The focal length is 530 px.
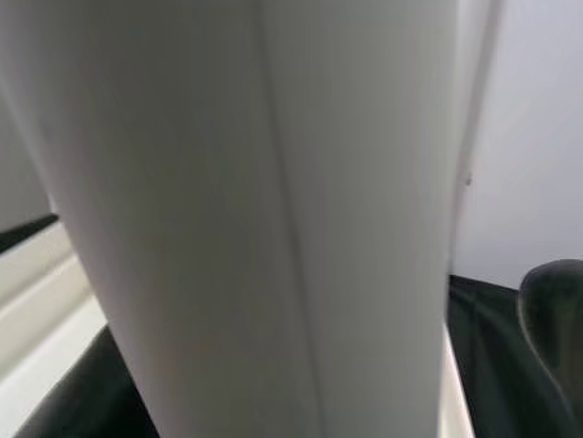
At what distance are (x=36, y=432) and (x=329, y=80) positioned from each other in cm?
5.0

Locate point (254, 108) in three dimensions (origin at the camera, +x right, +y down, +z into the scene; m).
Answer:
(-0.003, -0.010, 0.047)

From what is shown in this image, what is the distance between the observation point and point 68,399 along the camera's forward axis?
0.06m

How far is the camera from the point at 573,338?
7.7cm

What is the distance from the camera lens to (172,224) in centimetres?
5.2

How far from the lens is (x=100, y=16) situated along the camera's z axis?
44 mm

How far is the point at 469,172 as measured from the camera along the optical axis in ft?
1.60

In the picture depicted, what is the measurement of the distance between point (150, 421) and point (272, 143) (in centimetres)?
3.9

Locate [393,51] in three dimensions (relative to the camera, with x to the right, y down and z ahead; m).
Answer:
(0.010, -0.016, 0.050)

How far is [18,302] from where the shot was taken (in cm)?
42.5

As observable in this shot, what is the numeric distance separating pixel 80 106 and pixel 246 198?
0.02 metres

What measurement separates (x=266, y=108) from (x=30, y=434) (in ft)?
0.15

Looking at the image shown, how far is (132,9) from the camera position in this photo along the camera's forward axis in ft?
0.14

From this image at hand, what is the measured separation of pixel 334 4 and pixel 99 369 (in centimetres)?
5.0

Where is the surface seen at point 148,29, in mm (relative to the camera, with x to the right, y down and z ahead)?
(-11, -15, 44)

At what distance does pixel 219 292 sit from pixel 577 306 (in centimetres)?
5.7

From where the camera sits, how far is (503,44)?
45.3 centimetres

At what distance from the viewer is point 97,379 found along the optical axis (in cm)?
6.4
